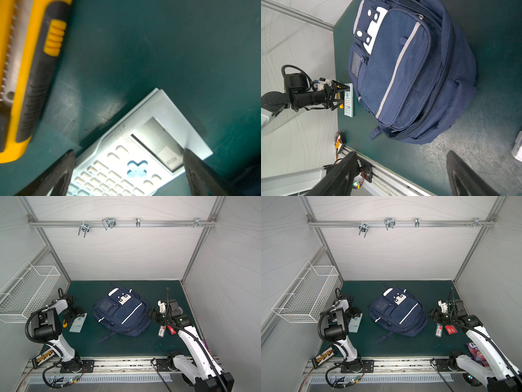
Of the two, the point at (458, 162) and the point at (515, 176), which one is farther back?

The point at (515, 176).

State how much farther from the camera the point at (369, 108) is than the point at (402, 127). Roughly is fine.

Roughly 6 cm.

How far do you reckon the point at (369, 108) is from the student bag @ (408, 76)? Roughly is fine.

Roughly 16 cm.

